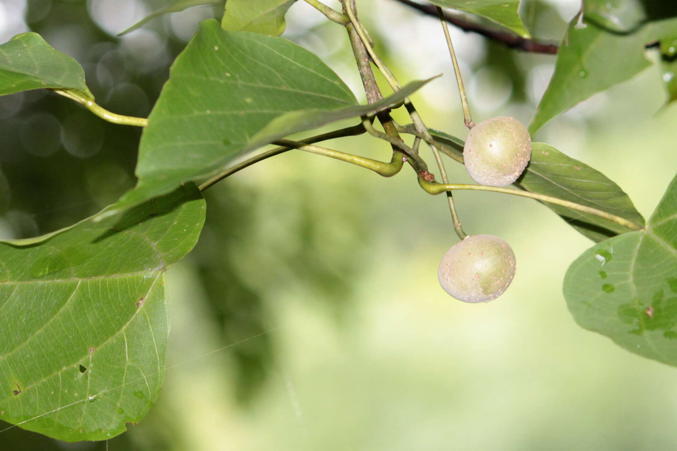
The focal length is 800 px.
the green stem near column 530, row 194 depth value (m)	0.226
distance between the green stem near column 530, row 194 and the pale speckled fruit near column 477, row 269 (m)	0.026
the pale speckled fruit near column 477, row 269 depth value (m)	0.226
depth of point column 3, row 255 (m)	0.232
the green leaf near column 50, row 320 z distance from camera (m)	0.233
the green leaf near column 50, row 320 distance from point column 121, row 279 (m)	0.023
